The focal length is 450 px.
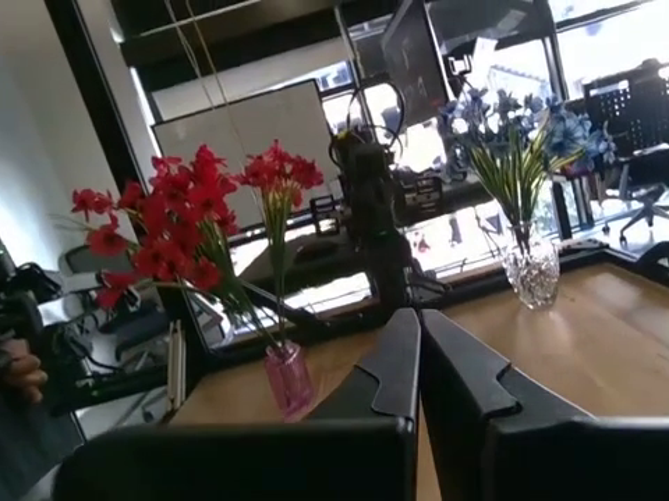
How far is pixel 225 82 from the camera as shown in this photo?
4.124m

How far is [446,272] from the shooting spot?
89.9 centimetres

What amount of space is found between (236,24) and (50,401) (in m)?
3.946

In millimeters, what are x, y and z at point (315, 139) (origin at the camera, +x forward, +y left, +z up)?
(3347, 127, 812)

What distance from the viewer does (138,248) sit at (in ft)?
1.383

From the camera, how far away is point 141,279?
1.349 ft

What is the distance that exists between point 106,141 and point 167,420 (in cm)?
43.8

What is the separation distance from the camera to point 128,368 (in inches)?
35.04

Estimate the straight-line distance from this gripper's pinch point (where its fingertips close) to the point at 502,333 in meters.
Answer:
0.548

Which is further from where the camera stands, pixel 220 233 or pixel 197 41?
pixel 197 41

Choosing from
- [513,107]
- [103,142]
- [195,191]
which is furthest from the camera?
[103,142]

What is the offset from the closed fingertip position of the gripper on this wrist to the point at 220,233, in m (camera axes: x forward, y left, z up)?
(0.350, 0.132, 0.036)

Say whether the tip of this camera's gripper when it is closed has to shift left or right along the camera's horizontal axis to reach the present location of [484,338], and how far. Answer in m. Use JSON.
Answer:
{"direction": "right", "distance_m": 0.186}

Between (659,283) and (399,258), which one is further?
(399,258)

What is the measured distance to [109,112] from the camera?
0.729 metres

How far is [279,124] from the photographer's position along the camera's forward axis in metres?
3.374

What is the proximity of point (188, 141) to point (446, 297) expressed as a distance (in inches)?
122.48

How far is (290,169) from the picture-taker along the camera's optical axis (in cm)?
63.1

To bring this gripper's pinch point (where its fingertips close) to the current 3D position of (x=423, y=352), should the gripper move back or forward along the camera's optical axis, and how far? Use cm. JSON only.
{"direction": "back", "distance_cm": 2.4}

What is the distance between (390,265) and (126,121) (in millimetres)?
480

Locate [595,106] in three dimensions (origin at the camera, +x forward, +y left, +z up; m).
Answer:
(2.171, -1.335, 0.739)

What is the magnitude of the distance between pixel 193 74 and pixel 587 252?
406.2 centimetres

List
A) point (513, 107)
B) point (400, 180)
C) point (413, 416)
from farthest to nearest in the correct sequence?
point (400, 180) → point (513, 107) → point (413, 416)

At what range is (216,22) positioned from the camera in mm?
4075

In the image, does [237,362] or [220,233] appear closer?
[220,233]

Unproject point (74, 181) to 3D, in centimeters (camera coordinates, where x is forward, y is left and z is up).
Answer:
(368.7, 198.7, 53.2)

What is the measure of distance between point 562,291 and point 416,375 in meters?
0.693
